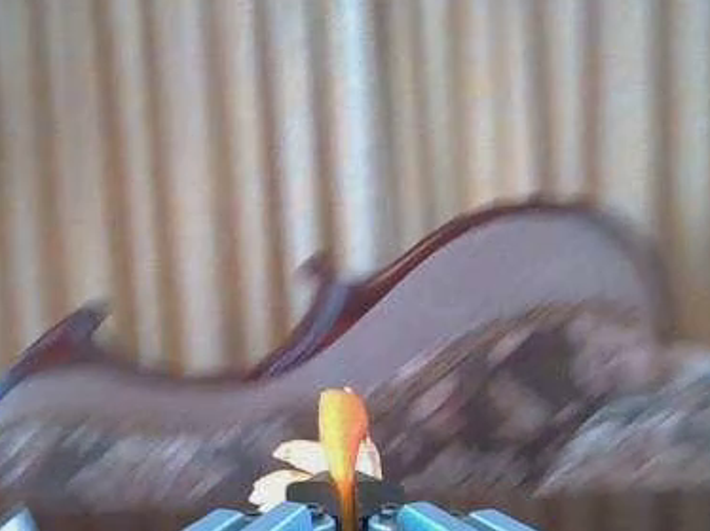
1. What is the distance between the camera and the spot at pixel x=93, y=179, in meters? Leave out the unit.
2.28
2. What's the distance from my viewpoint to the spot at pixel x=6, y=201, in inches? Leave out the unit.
90
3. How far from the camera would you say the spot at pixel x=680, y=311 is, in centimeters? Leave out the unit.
228
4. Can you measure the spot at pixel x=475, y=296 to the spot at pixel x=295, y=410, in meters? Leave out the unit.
0.48
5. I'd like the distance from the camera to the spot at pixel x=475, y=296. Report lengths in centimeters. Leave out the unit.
169
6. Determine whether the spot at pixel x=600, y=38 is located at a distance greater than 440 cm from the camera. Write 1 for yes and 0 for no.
0
